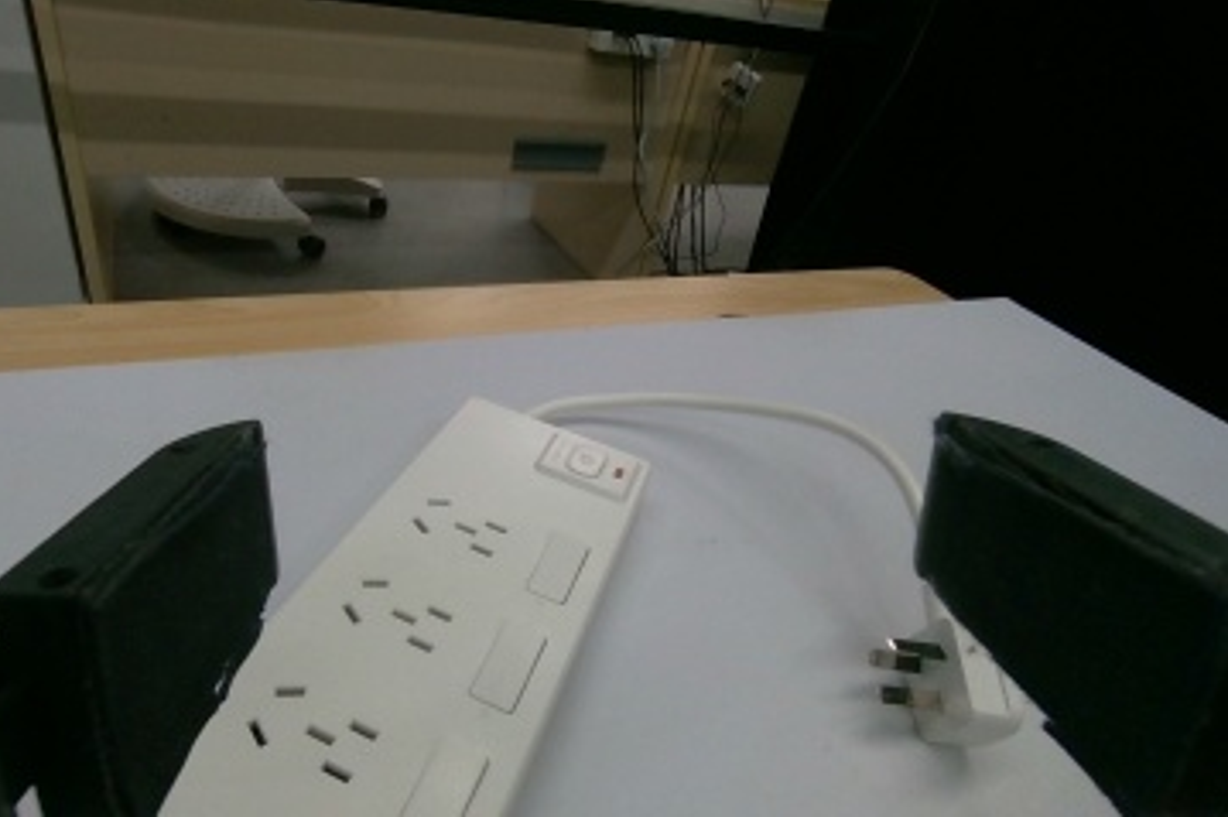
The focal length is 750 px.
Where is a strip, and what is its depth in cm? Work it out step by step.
Location: (442, 627)
Opposite edges: (298, 586), (549, 712)
Apparent span = sqrt((549 - 298)^2 + (712 - 586)^2) = 281 px
Actual span: about 8.5 cm
Depth = focal length * actual span / apparent span = 750 * 8.5 / 281 = 22.7 cm
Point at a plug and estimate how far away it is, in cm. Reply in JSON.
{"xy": [945, 678], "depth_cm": 24.1}
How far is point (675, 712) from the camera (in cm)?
24.5
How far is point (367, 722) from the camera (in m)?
0.199
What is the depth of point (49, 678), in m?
0.059
